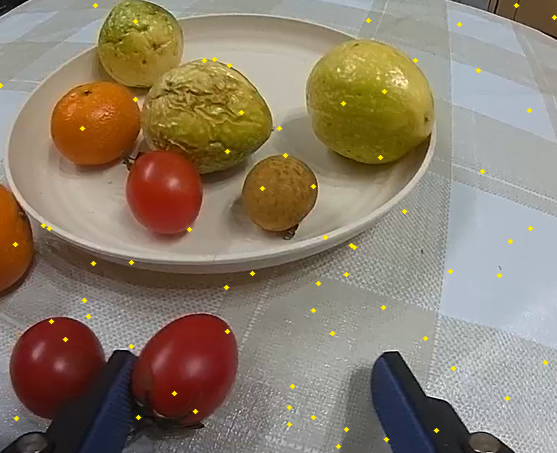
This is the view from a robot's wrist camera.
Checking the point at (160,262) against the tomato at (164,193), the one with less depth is the point at (160,262).
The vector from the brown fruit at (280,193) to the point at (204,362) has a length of 6.7 centimeters.
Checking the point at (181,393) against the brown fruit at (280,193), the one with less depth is the point at (181,393).
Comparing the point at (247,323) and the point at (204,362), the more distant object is the point at (247,323).
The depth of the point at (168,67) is 21.6 centimeters.
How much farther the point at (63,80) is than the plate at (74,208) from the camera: 3.9 centimeters.
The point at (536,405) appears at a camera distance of 11.9 centimeters.
